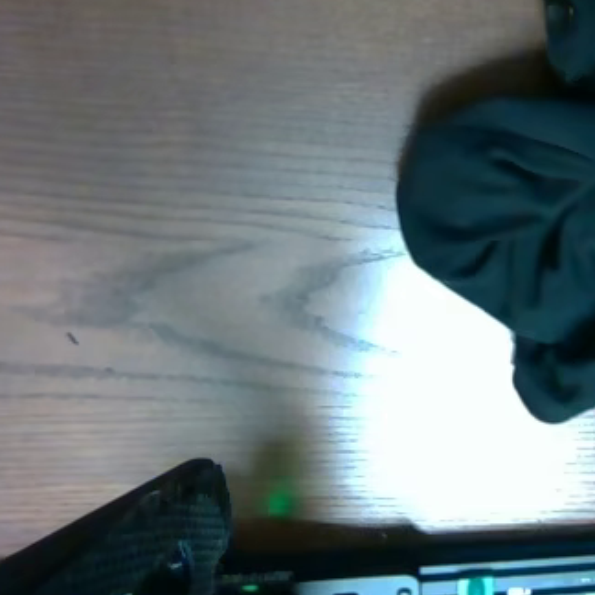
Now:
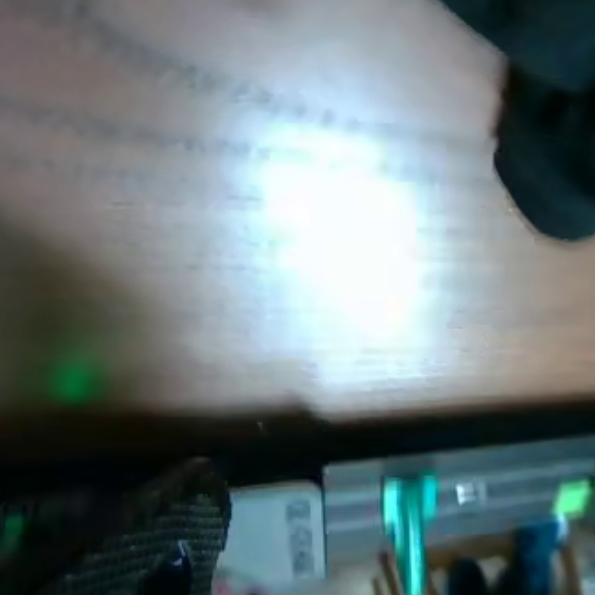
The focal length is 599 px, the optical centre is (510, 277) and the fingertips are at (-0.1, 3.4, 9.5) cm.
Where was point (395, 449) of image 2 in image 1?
[465, 557]
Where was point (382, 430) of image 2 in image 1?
[458, 544]
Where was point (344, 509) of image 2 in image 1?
out of view
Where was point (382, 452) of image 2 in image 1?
[457, 559]
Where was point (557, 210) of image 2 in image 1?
[541, 407]
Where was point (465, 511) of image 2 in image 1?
out of view
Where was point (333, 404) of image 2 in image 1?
[429, 525]
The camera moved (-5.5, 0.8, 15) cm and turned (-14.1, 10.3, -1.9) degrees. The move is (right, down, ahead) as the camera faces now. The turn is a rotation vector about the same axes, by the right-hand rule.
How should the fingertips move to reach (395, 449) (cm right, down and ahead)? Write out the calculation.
In image 1: (465, 557)
Lens distortion: small
Corrected for the turn = (465, 557) rotated by (14.1, -10.3, 1.9) degrees = (355, 395)
Parallax in y = 395 - 449 = -54 px
Pixels from centre = 395 - 277 = 118 px
Depth = (focal length * move down - pixels from centre * move ahead) / parallax = (599 * 0.8 - 118 * 15) / (-54) = (479.2 - 1770) / (-54) = -1290.8 / (-54) = 23.9 cm
Right of the camera = (x - centre x) * depth / focal length = (395 - 510) * 23.9 / 599 = -4.6 cm
Down from the camera = (y - centre y) * depth / focal length = (449 - 277) * 23.9 / 599 = 6.9 cm
From the fingertips = (right, down, depth) - fingertips = (-4.6, 6.9, 23.9) - (-0.1, 3.4, 9.5) = (-4.5, 3.5, 14.4) cm
Between the fingers? no
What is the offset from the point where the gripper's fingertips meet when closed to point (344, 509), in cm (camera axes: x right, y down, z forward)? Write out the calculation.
In image 1: out of view, so can't triangulate
Depth by eye ~ 24.6 cm
Right of the camera = (x - centre x) * depth / focal length = (344 - 510) * 24.6 / 599 = -6.8 cm
Down from the camera = (y - centre y) * depth / focal length = (509 - 277) * 24.6 / 599 = 9.5 cm
From the fingertips = (right, down, depth) - fingertips = (-6.8, 9.5, 24.6) - (-0.1, 3.4, 9.5) = (-6.7, 6.1, 15.1) cm
Between the fingers? no
